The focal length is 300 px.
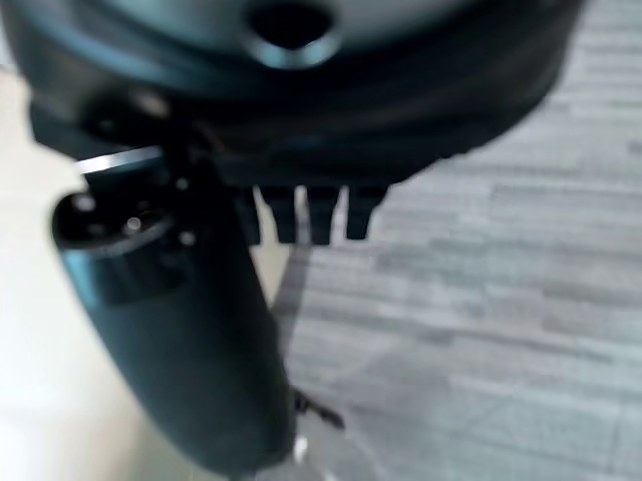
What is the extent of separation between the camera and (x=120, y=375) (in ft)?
0.228

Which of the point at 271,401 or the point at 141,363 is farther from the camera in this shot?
the point at 271,401

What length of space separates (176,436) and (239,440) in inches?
0.65

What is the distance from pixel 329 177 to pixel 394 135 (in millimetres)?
18

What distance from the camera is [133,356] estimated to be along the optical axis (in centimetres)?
6.3

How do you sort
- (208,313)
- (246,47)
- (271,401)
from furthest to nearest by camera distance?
(271,401)
(208,313)
(246,47)

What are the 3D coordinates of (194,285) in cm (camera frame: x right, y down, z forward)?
(-2.5, 0.7, 6.0)

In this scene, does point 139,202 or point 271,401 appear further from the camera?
point 271,401

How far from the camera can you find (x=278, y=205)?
0.102 m

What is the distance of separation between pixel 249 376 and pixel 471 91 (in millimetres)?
75

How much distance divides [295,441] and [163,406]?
5.5 cm

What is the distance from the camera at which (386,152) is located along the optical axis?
0.059 metres

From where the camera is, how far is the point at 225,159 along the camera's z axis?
0.060 meters

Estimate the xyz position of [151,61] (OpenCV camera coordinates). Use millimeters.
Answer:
(-23, -26, 41)

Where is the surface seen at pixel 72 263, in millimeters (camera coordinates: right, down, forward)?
(-44, 2, 54)

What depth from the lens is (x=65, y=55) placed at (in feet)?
0.132

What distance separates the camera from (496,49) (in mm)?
43

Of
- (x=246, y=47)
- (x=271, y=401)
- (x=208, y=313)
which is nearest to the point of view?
(x=246, y=47)

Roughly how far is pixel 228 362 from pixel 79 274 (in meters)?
0.035

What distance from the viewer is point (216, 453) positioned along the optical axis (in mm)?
85

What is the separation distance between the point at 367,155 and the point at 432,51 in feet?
0.069

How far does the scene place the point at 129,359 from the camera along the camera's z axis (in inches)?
2.50

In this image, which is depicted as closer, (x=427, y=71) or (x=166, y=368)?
(x=427, y=71)
